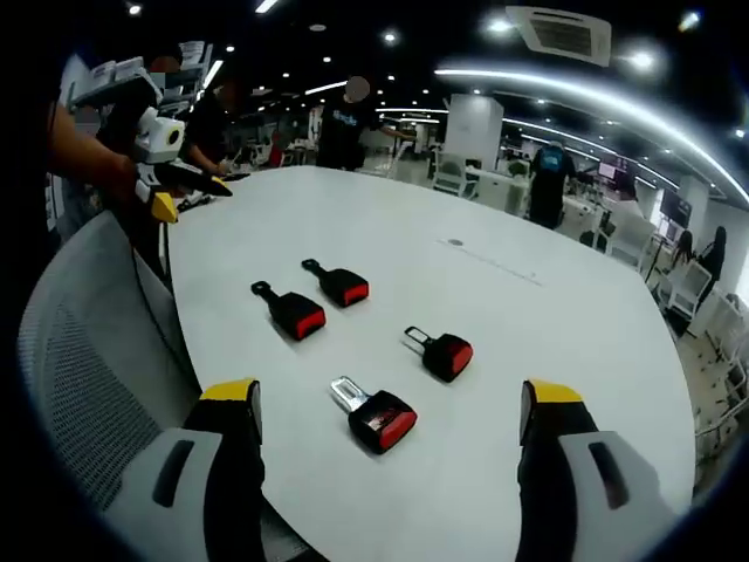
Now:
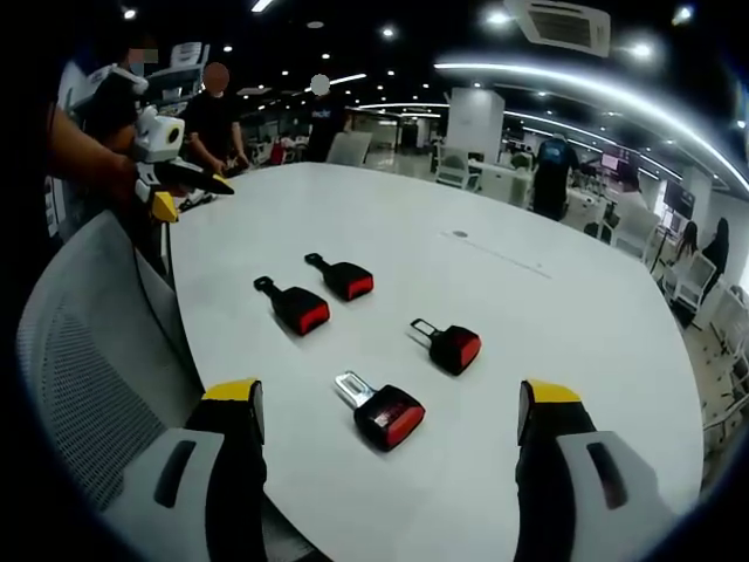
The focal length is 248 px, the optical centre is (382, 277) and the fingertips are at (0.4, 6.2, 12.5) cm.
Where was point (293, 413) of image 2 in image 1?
[289, 417]
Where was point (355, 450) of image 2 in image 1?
[349, 453]
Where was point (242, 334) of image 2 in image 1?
[240, 338]
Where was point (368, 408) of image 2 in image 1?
[361, 412]
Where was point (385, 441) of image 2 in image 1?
[378, 445]
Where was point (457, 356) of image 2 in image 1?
[449, 363]
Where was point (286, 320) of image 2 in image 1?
[282, 325]
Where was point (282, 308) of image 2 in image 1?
[279, 313]
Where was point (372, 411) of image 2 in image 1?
[366, 415]
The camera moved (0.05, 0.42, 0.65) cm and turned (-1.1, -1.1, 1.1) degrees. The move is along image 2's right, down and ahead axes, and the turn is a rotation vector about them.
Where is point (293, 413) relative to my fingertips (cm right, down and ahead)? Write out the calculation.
Match in image 1: (289, 417)
Lens distortion: too large to triangulate
Depth by eye ≈ 20.3 cm
Right of the camera ≈ -8.6 cm
Down from the camera ≈ 13.3 cm
Offset = (right, down, depth) − fingertips = (-8.6, 13.3, 20.3) − (0.4, 6.2, 12.5) = (-9.0, 7.1, 7.8) cm
Would the fingertips close on that exact spot? no
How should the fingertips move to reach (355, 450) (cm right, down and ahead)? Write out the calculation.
Match in image 1: (349, 453)
Lens distortion: too large to triangulate
Depth by eye ≈ 17.9 cm
Right of the camera ≈ -2.4 cm
Down from the camera ≈ 15.3 cm
Offset = (right, down, depth) − fingertips = (-2.4, 15.3, 17.9) − (0.4, 6.2, 12.5) = (-2.8, 9.1, 5.4) cm
Would the fingertips close on that exact spot? no
